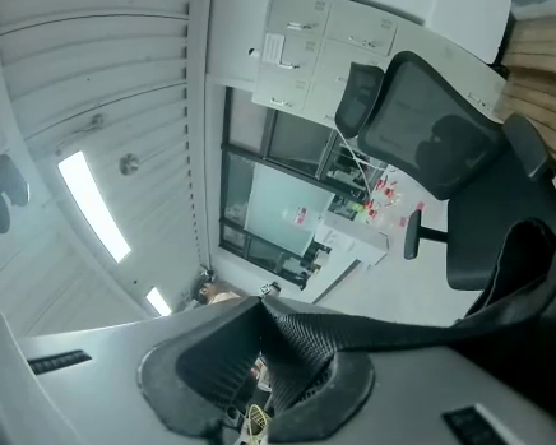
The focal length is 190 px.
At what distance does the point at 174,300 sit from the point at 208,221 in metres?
2.14

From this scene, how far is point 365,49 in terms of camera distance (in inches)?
36.61

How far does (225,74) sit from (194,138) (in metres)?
0.95

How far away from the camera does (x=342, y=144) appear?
2.19 meters

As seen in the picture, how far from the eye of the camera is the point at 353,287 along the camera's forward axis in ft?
8.58

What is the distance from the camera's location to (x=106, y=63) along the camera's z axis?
884 millimetres

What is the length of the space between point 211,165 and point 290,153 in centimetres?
120.2

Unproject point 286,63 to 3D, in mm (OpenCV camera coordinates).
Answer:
(83, -1159, 1148)

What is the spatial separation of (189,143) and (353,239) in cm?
246.1

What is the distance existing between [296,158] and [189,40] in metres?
1.95

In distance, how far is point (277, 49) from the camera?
1092 millimetres

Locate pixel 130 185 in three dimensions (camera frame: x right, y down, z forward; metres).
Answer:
(-1.627, -0.384, 1.767)

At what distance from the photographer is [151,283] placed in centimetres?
288.3

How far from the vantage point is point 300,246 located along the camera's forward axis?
11.718 feet

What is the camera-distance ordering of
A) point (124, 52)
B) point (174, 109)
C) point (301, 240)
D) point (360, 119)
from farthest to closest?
point (301, 240), point (174, 109), point (124, 52), point (360, 119)

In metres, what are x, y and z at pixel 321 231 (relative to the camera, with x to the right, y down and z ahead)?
(0.507, 0.106, 2.221)

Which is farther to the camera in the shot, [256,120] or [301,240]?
[301,240]

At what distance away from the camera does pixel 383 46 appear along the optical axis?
2.887ft

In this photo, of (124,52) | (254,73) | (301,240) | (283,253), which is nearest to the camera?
(124,52)

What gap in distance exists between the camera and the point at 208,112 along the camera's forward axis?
209.5 centimetres

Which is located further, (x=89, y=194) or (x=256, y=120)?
(x=256, y=120)

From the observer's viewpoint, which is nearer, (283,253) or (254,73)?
(254,73)

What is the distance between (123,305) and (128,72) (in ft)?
9.92
